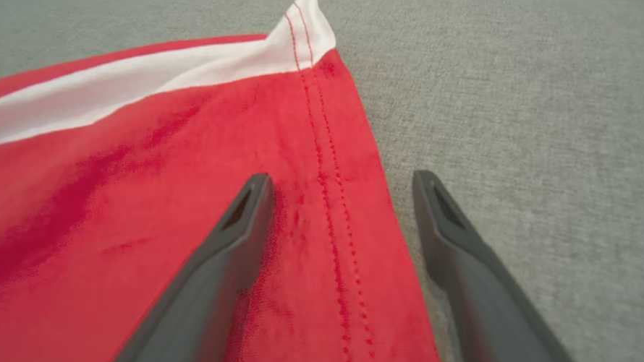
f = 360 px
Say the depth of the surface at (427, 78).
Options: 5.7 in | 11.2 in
5.7 in
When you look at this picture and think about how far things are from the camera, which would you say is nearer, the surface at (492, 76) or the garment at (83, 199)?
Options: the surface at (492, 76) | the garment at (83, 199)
the garment at (83, 199)
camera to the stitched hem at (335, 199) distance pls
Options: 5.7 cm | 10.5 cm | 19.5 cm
10.5 cm
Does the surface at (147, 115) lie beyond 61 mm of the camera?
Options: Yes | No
Yes
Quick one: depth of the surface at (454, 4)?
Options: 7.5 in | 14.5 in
7.5 in
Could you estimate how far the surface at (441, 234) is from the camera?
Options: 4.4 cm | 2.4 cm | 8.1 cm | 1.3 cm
8.1 cm
